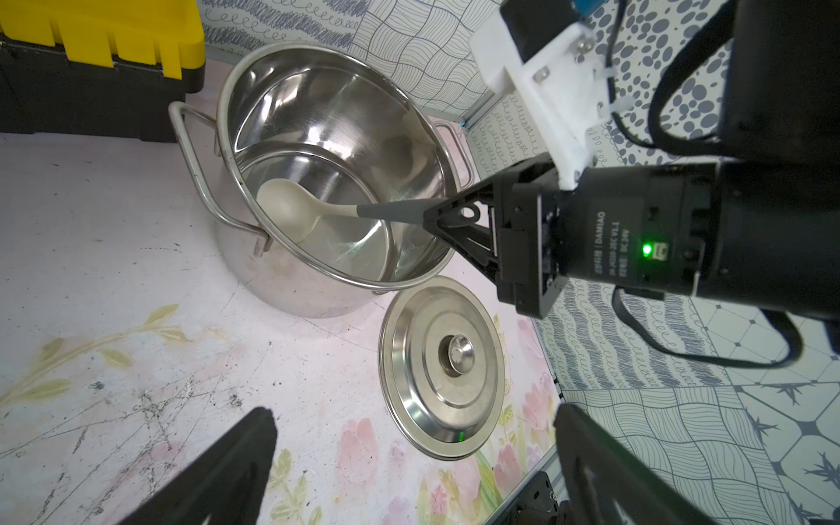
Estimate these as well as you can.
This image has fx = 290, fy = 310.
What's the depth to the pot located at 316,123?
41.2cm.
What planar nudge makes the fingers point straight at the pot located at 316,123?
Left: 13.6cm, up: 5.7cm.
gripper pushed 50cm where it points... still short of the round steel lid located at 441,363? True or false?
False.
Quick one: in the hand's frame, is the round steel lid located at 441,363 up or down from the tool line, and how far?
Down: 26.3cm.
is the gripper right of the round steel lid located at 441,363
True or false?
False.
